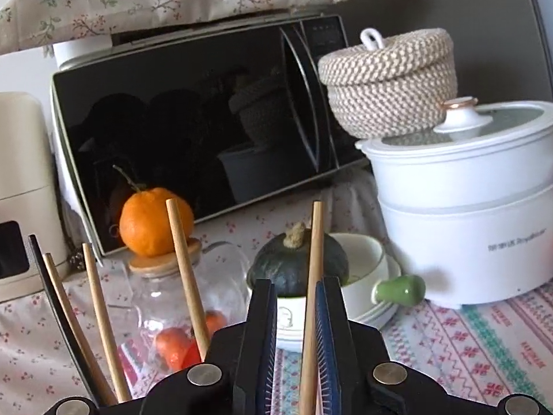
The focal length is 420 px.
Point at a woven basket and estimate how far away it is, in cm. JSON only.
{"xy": [387, 87], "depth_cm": 45.2}
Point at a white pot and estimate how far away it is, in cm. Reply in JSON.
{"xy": [473, 256], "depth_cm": 38.1}
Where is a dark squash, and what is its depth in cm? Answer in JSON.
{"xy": [281, 261], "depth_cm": 42.0}
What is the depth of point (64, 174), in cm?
54.1
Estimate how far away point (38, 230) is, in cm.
53.0
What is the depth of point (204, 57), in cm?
56.8
